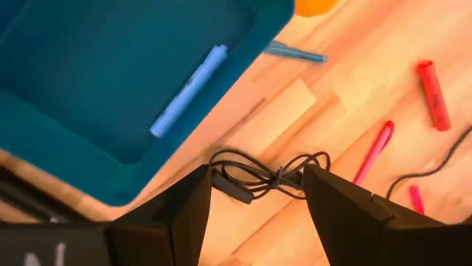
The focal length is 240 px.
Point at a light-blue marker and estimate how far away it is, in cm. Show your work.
Location: (217, 55)
Opposite edges: (154, 135), (225, 45)
Apparent span = sqrt((225 - 154)**2 + (135 - 45)**2) = 115 px
Real span ~ 12.4 cm
Distance from the camera = focal length * real span / apparent span = 240 * 12.4 / 115 = 25.9 cm
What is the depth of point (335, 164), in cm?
35.3
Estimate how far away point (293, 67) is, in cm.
29.3
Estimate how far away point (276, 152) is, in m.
0.32
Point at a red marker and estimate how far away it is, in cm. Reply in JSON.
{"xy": [426, 70], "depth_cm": 32.3}
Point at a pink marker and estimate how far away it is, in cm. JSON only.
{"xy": [386, 134], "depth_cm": 34.9}
